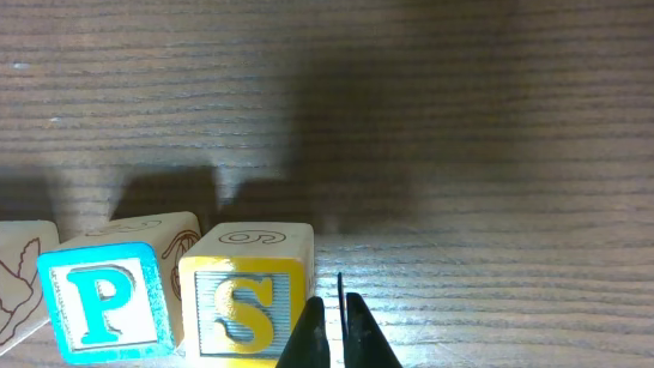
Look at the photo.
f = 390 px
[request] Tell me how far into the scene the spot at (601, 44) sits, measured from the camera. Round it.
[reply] ~11 centimetres
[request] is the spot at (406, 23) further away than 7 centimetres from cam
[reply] yes
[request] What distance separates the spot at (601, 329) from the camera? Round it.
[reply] ~12 centimetres
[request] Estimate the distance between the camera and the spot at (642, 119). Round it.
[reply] ~11 centimetres
